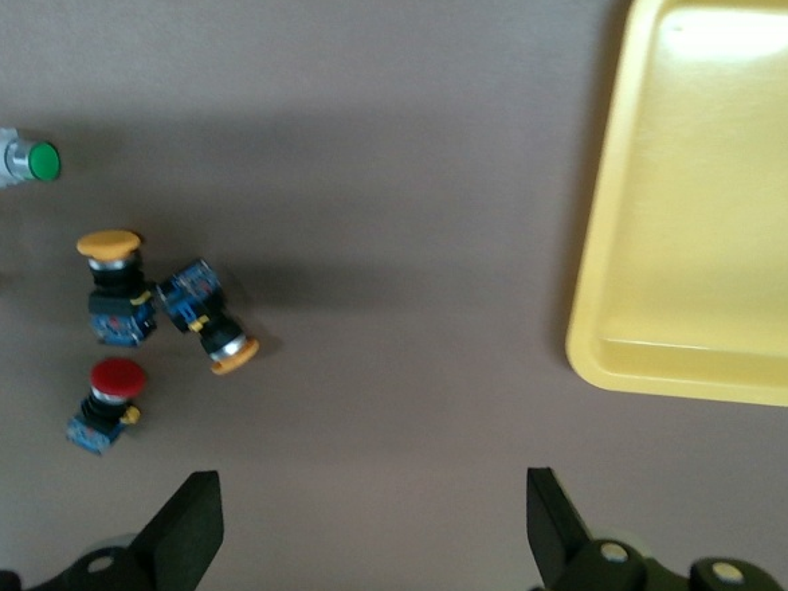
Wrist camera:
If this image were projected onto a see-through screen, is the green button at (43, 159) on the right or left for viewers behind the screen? right
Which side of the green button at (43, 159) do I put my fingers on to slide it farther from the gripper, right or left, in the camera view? right
